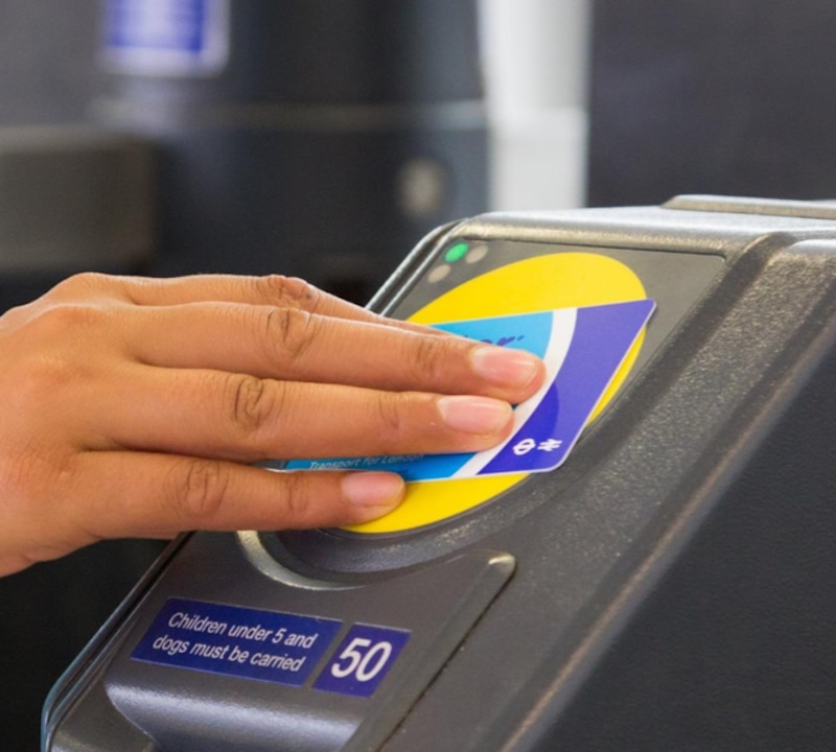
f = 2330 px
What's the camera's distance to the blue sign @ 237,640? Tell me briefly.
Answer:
Roughly 51.8 centimetres from the viewpoint.
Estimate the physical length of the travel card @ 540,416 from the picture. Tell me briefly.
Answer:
9.0 centimetres, roughly.
